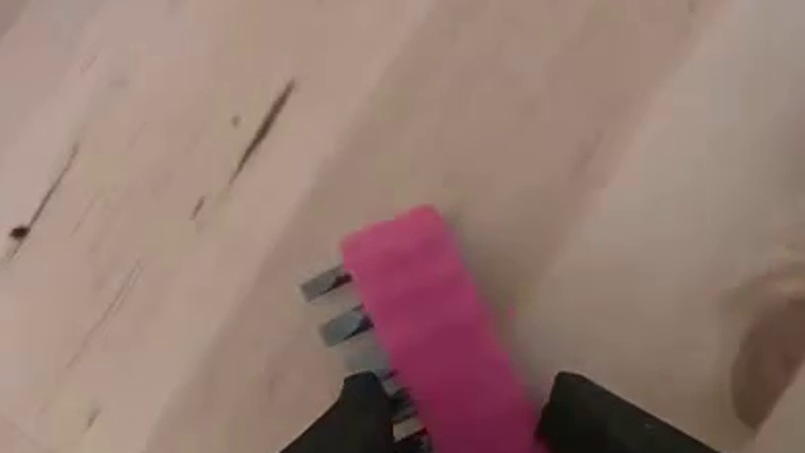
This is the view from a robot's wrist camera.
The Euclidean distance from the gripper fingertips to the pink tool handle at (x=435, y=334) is 0.018 m.
